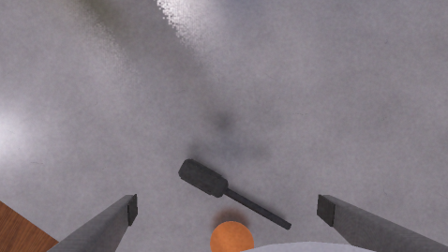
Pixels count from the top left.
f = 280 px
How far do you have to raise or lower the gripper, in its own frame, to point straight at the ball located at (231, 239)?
Down: 0.07 m
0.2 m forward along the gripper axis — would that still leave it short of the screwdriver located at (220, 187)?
No
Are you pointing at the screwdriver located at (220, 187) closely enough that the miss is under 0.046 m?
Yes
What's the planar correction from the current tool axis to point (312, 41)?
Right: 0.09 m and up: 0.11 m
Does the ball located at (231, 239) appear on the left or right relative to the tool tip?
Right
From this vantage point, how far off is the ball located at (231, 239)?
0.25 m
